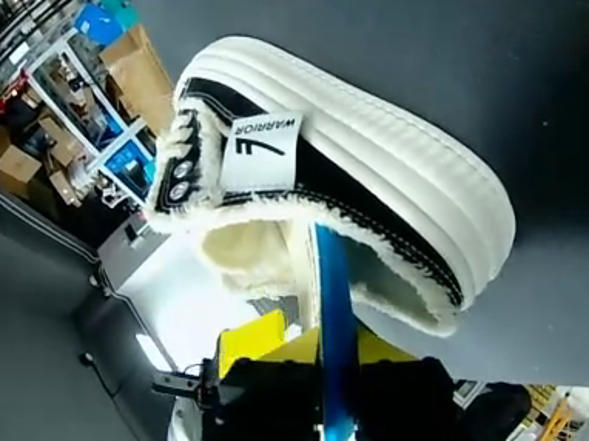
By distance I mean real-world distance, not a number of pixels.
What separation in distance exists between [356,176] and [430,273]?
0.041 meters

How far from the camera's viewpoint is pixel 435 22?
0.073 m

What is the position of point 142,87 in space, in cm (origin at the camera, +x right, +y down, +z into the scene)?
(-44.6, -37.1, 80.2)

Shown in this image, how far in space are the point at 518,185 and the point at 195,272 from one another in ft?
12.406

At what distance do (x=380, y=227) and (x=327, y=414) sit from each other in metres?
0.060

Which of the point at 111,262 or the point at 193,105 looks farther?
the point at 111,262

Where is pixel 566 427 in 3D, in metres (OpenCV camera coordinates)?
(2.352, 1.963, 1.673)

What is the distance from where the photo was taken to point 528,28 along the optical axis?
51 mm

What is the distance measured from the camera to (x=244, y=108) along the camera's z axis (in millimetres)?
149

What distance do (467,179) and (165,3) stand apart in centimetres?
32.0

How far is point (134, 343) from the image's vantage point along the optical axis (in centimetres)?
326.0

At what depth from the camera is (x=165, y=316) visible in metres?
3.506

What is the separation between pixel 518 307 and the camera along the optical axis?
14.0cm

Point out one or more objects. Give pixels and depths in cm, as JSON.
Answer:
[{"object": "shoe", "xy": [358, 173], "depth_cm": 10.8}, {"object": "insole", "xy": [330, 275], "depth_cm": 10.4}]

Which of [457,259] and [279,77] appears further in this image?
[279,77]

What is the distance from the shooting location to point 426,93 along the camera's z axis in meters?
0.099

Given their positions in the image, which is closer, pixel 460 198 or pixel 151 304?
pixel 460 198

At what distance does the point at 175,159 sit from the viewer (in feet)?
0.524
